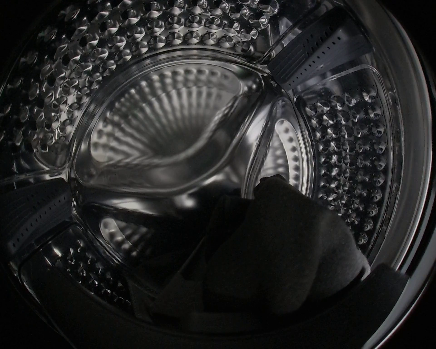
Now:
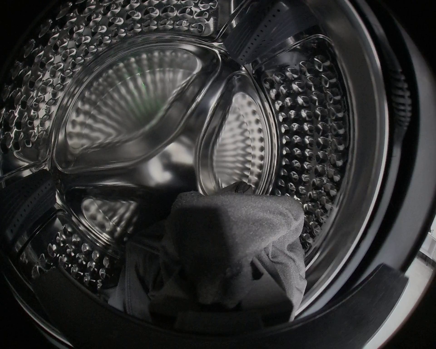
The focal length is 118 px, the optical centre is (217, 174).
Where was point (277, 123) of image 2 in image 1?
[316, 153]
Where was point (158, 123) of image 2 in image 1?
[201, 147]
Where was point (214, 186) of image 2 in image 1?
hidden
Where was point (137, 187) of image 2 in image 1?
[165, 215]
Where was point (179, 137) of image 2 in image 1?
[223, 166]
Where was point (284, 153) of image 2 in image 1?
[321, 184]
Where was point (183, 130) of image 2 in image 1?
[228, 159]
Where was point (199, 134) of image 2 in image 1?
[245, 164]
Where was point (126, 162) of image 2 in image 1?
[158, 188]
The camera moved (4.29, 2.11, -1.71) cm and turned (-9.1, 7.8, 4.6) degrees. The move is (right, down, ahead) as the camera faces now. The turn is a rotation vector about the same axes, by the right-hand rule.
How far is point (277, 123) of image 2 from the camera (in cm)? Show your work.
Same point in image 1: (316, 153)
Lens distortion: too large to triangulate
Estimated depth ~ 25.3 cm
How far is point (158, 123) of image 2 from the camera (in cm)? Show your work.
Same point in image 1: (201, 147)
Lens distortion: too large to triangulate
Estimated depth ~ 15.3 cm
